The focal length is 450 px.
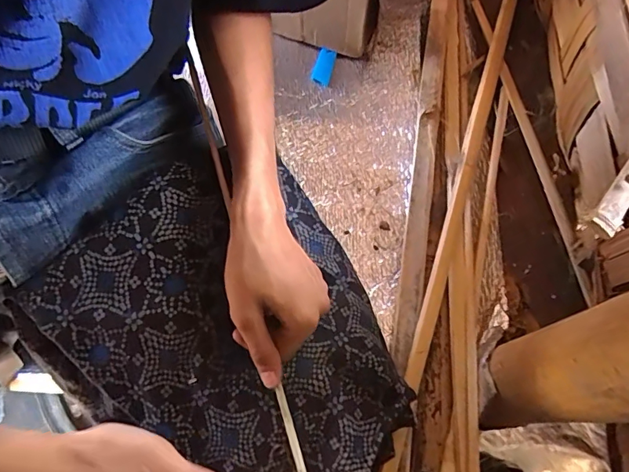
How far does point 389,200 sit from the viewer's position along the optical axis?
1.847ft

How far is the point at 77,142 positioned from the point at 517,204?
0.51m

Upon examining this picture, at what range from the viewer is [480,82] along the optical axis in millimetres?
605

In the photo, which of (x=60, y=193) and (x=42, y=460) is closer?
(x=42, y=460)

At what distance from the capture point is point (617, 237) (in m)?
0.38

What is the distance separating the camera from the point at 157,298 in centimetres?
35.6

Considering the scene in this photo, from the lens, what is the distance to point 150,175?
39.0 centimetres

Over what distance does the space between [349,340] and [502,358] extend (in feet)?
0.50

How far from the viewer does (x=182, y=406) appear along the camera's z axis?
0.36 m

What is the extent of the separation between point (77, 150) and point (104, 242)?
0.08 m

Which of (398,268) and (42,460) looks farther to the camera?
(398,268)

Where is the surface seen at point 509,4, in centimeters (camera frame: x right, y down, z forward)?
(28.3, -33.6, 65.1)

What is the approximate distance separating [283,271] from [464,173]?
0.31 meters

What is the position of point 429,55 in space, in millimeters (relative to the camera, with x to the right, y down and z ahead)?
(158, -246, 612)

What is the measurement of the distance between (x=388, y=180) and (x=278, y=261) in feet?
0.94

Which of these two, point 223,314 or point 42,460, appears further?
point 223,314

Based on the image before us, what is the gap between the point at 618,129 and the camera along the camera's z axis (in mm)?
388

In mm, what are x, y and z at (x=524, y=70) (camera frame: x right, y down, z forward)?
(316, -248, 672)

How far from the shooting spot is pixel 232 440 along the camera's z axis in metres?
0.36

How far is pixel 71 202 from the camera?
1.141 feet

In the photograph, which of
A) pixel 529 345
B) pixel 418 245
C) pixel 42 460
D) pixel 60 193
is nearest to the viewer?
pixel 42 460

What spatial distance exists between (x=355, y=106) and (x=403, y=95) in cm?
6.8

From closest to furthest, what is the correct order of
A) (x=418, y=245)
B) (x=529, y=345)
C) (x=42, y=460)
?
(x=42, y=460), (x=529, y=345), (x=418, y=245)
